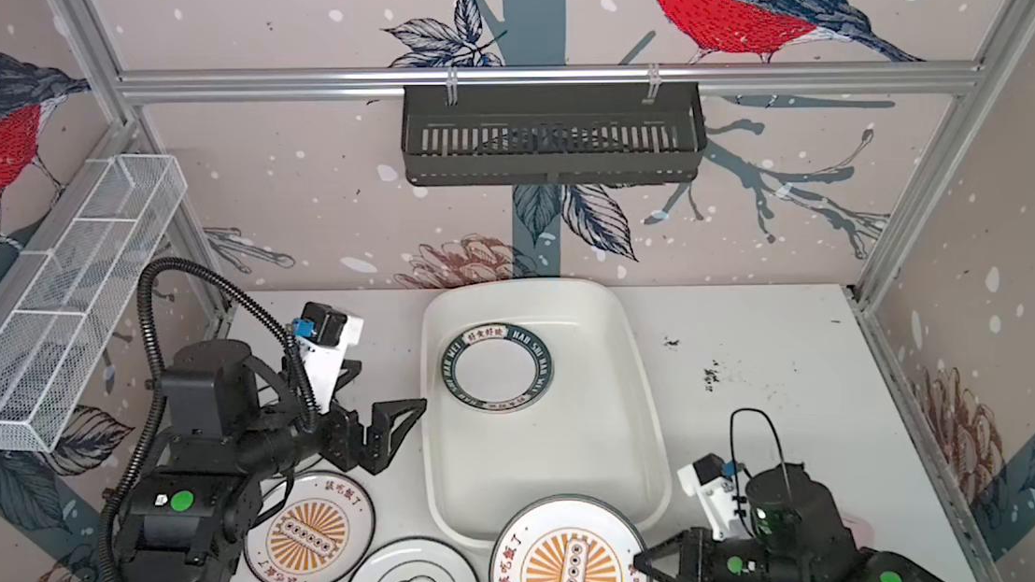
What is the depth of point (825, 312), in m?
1.214
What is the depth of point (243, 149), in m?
1.058
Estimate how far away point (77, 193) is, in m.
0.864
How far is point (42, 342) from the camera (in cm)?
75.9
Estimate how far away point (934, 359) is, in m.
1.076
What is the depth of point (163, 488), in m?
0.490
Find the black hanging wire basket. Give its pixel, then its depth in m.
(653, 131), 0.961 m
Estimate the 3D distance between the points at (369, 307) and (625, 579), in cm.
72.1
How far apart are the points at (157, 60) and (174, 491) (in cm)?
72.1
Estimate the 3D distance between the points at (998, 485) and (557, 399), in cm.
62.6
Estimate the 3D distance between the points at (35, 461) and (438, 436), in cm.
51.1
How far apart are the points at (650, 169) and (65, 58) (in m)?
0.785
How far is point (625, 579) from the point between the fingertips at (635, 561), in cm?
2.2
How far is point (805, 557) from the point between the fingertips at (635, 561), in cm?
21.3
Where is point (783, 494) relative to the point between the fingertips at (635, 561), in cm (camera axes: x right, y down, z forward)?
10.0, -10.7, -15.6
